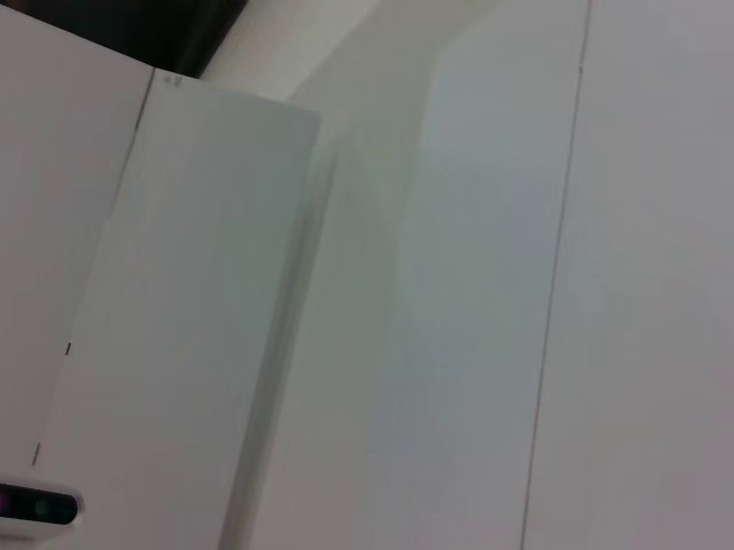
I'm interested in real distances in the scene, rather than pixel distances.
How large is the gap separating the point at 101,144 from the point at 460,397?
895 mm

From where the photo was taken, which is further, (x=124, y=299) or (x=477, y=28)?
(x=124, y=299)

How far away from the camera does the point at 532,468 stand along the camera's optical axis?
2.236 ft

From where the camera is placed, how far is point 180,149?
1.367 metres

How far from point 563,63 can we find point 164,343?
85.0 cm

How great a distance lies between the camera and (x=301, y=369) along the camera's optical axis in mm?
1240

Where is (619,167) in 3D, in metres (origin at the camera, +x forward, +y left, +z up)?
(0.696, -0.244, 0.110)

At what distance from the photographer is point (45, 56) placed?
1.324m

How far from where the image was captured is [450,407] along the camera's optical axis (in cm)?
82.5

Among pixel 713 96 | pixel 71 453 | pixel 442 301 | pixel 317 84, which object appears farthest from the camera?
pixel 317 84

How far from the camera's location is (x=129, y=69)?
1.375 meters

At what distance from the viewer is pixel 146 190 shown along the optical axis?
4.374ft

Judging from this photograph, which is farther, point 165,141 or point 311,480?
point 165,141

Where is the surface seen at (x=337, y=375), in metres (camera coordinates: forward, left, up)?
(1.108, 0.059, -0.156)

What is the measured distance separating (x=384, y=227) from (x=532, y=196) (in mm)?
353

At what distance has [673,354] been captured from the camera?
0.579 meters

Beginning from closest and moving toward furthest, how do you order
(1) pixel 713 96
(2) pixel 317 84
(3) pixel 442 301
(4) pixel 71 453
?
1. (1) pixel 713 96
2. (3) pixel 442 301
3. (4) pixel 71 453
4. (2) pixel 317 84

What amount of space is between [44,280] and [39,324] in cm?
8.0

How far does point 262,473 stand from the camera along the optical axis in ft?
4.113

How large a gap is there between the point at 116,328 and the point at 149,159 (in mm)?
331

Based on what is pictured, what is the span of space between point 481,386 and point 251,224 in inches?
28.48

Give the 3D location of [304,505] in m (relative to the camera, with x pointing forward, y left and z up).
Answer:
(1.073, 0.108, -0.352)

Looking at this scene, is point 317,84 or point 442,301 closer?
point 442,301
